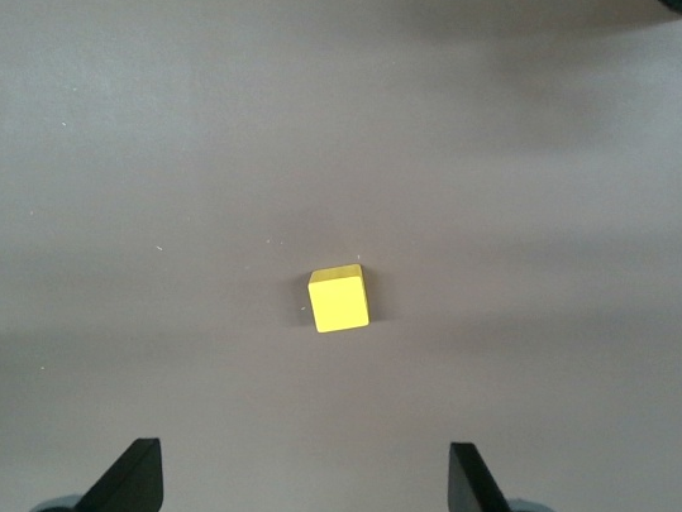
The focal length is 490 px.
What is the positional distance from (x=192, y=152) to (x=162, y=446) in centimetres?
33.1

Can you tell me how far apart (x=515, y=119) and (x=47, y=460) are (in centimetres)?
62.9

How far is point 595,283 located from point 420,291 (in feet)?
0.584

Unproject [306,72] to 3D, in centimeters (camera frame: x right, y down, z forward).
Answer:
(-3.1, -16.8, 45.5)

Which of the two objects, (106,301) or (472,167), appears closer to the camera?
(472,167)

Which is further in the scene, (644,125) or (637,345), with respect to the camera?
(637,345)

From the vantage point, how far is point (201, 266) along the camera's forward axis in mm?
498

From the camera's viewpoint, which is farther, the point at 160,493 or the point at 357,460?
the point at 357,460

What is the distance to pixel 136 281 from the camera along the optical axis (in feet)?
1.651

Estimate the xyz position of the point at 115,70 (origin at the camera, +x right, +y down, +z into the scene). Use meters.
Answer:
(-0.208, -0.172, 0.458)

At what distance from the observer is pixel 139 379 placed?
528 millimetres

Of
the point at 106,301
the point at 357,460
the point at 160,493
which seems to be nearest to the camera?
the point at 160,493

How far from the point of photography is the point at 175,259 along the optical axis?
1.631 feet

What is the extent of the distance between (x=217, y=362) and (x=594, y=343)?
40.1cm

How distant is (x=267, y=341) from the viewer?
1.691 feet

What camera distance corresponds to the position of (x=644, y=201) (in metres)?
0.476

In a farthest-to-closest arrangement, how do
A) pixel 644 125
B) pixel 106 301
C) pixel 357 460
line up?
pixel 357 460 > pixel 106 301 > pixel 644 125

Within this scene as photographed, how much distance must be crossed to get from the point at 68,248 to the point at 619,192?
550 millimetres

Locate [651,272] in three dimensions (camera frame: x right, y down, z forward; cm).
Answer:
(31.4, 1.7, 49.1)

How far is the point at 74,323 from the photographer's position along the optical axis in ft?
1.689

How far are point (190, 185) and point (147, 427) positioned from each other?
279mm

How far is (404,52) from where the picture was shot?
0.450 meters

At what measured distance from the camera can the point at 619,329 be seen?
0.505 m
